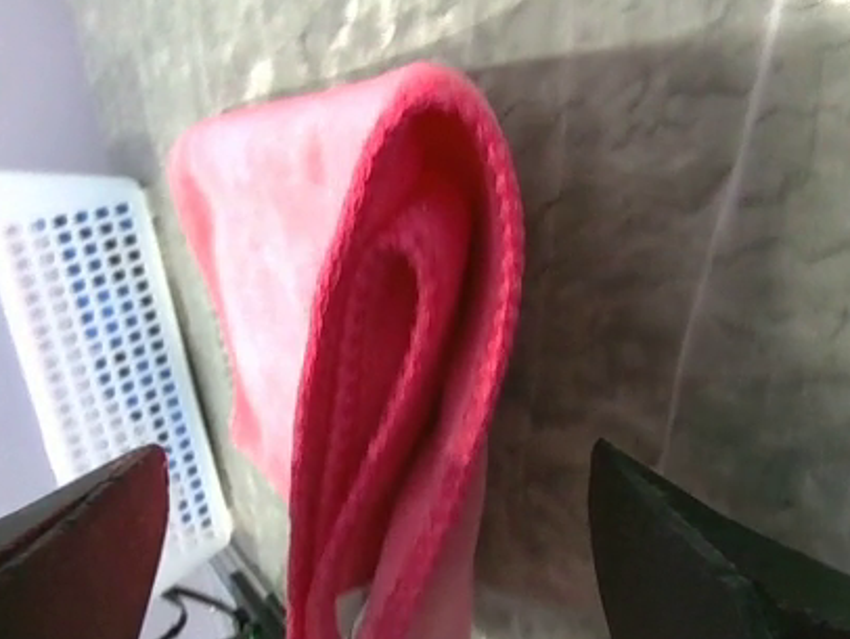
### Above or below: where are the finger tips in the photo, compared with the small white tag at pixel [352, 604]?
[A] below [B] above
B

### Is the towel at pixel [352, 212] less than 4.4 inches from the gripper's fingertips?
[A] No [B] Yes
B

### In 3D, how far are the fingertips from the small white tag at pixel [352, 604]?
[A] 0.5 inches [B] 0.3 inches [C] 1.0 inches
C

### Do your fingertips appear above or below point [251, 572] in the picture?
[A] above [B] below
A

